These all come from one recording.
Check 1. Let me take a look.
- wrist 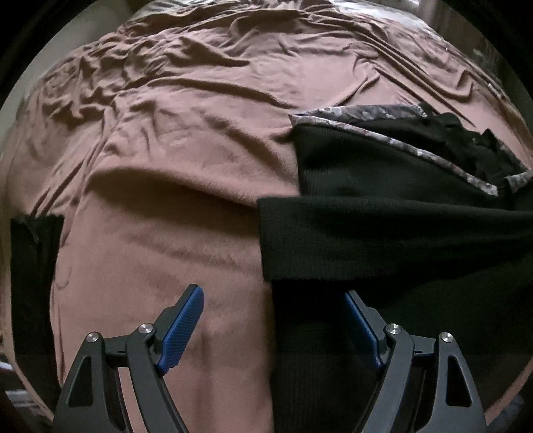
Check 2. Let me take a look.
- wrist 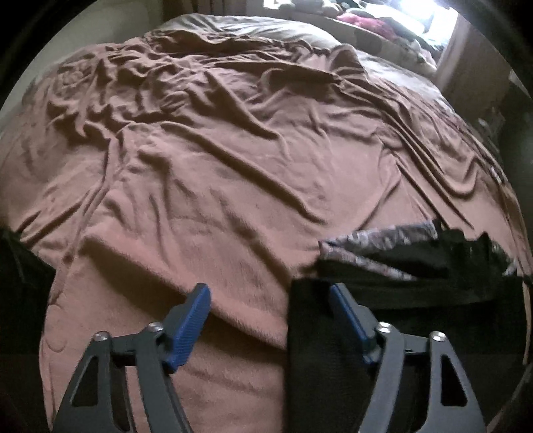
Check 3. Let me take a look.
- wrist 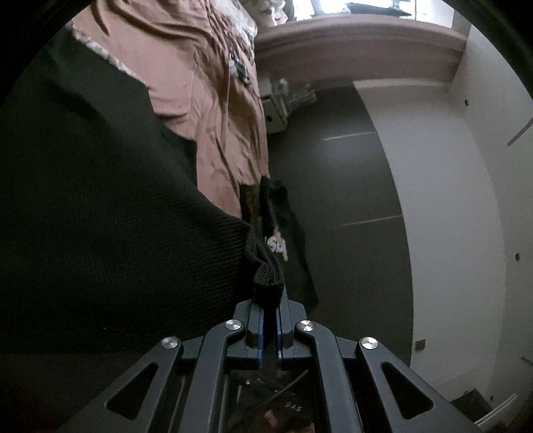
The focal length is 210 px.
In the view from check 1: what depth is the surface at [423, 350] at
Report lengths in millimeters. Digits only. 54
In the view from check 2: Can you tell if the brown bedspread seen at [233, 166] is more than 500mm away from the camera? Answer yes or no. no
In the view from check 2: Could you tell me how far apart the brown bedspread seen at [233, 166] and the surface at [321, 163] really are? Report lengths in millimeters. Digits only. 110
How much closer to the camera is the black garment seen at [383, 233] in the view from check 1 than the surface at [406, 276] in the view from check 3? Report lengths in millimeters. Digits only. 1103
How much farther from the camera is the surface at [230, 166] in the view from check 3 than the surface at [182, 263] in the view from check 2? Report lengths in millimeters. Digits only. 262
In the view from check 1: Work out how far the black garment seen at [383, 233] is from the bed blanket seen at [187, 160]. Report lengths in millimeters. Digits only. 162
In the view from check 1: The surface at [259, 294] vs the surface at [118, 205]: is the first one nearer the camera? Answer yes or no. yes
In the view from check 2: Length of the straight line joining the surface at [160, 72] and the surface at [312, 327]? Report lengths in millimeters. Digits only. 489
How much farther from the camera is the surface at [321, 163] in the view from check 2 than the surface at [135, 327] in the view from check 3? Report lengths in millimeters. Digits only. 147
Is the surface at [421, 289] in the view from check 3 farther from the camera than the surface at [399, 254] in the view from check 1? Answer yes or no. yes
